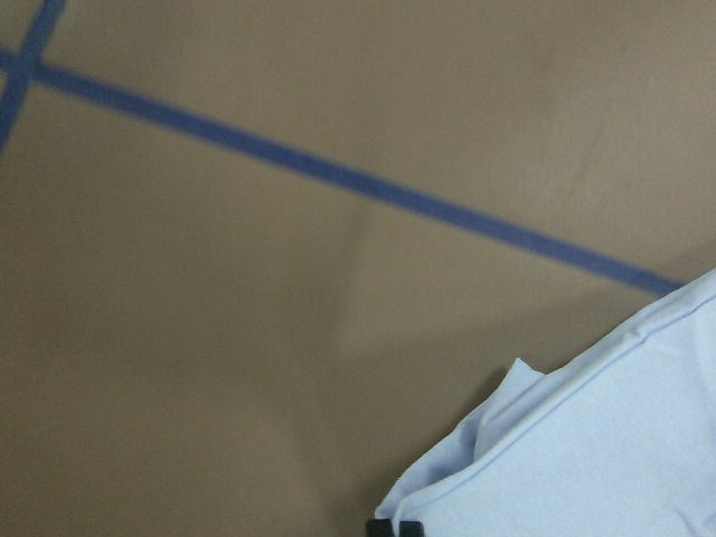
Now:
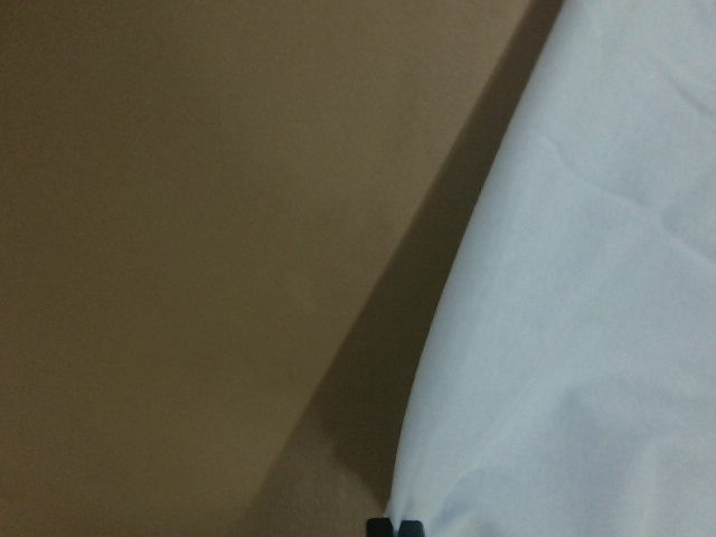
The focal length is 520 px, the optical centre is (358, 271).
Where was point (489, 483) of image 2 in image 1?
out of view
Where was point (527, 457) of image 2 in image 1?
out of view
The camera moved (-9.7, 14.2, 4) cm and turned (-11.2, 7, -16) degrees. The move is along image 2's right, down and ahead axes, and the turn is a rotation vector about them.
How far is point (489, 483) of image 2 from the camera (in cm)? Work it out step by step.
In image 1: out of view, so can't triangulate
Depth ≈ 18.2 cm
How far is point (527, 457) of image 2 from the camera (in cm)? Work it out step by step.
In image 1: out of view, so can't triangulate
Depth ≈ 19.1 cm
